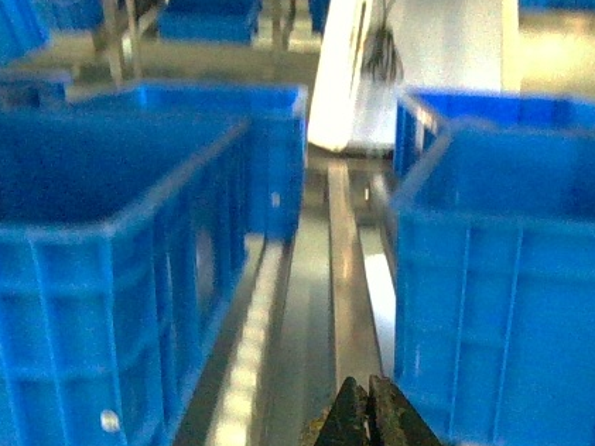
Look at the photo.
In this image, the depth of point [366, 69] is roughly 1.32m.
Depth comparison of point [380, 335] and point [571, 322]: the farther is point [380, 335].
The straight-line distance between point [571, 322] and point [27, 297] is 0.29m.
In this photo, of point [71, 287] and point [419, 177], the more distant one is point [419, 177].
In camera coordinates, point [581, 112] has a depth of 0.99m.
